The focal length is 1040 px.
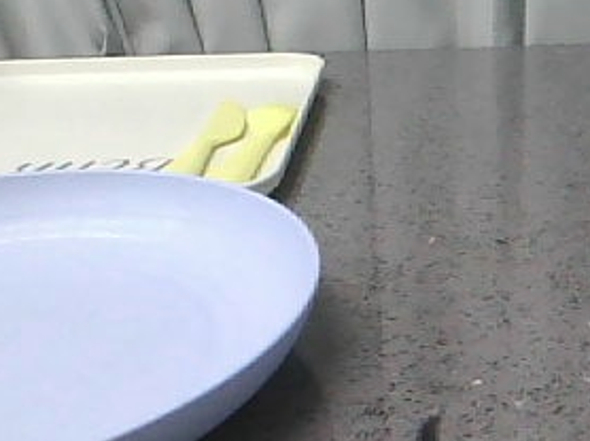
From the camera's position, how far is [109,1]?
777 millimetres

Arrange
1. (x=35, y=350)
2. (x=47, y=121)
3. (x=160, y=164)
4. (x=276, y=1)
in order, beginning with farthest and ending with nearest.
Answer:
1. (x=276, y=1)
2. (x=47, y=121)
3. (x=160, y=164)
4. (x=35, y=350)

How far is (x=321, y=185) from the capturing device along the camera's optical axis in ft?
1.627

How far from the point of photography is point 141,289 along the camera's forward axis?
1.291 feet

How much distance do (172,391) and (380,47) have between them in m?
0.477

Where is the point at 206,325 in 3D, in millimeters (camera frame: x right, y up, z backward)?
(-30, -36, -362)

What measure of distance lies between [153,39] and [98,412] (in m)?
0.502

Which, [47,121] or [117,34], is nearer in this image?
[47,121]

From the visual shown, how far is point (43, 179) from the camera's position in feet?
1.433

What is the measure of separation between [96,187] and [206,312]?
0.302 ft

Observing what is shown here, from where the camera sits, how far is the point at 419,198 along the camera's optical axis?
0.470 metres

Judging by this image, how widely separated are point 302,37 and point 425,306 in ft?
1.431

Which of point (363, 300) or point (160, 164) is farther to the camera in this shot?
point (160, 164)

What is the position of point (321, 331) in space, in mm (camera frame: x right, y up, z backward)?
(9, -38, -357)

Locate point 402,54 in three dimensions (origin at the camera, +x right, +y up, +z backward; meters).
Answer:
(0.074, 0.115, -0.725)

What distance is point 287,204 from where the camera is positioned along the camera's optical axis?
47.5 cm

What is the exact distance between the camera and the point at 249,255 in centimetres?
37.8

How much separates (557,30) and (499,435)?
501 mm

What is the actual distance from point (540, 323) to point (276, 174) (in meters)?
0.165

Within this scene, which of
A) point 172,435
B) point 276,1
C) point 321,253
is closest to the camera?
point 172,435

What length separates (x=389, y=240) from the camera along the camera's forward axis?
0.426 meters

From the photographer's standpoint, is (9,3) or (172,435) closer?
(172,435)

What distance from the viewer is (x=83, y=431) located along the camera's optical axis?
31.2cm
